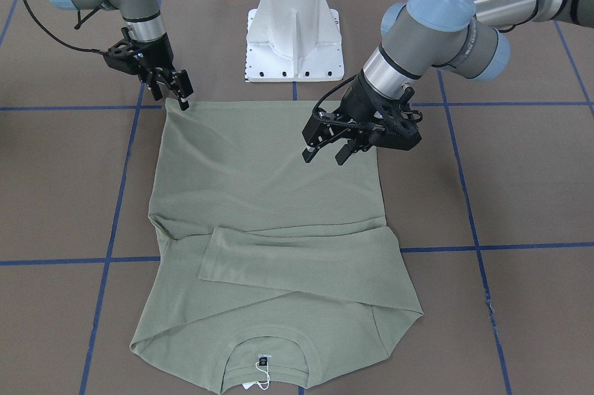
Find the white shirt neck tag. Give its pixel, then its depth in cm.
(263, 386), 72.3 cm
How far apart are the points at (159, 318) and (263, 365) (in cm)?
22.5
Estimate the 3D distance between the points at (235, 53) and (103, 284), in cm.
67.8
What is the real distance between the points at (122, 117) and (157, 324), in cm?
53.3
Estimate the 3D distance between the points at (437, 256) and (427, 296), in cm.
9.2
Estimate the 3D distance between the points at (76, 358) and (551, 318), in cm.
94.7
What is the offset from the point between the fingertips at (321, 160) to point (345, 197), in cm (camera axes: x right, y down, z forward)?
5.3, 6.3, 19.7
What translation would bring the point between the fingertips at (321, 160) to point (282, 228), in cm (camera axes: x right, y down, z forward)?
-8.7, 13.2, 16.0
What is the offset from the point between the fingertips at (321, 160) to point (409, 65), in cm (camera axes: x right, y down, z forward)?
11.7, -10.6, -17.8
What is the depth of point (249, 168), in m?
0.913
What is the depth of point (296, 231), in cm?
84.4
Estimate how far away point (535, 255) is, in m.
0.853
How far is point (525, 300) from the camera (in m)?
0.813
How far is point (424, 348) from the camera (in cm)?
76.2
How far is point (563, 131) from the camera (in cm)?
101.0
